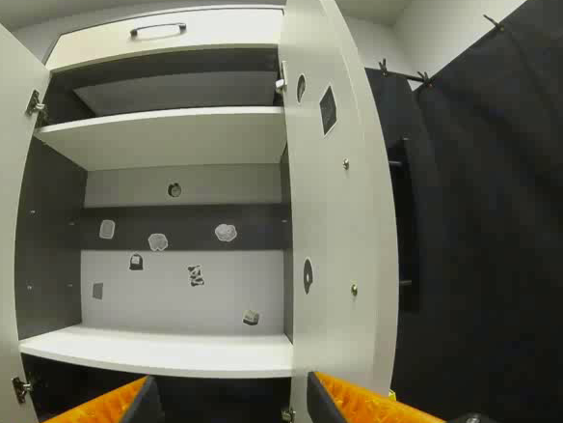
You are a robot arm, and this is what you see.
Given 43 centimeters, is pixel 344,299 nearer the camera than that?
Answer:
yes
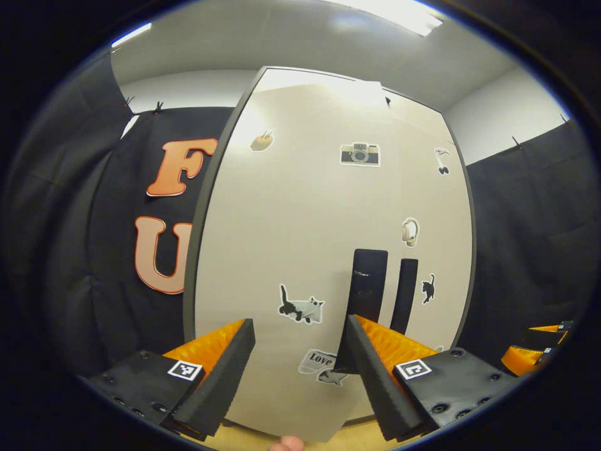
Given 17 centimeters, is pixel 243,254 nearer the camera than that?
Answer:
no
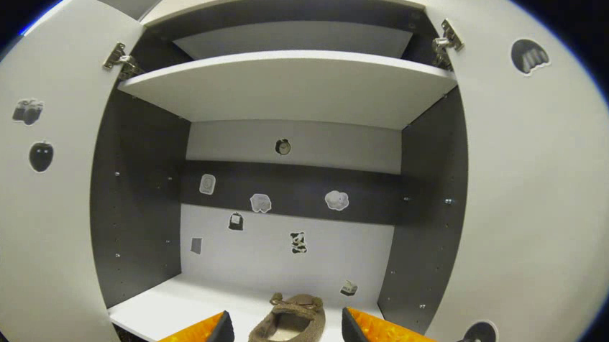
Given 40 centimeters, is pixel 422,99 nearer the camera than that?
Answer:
yes
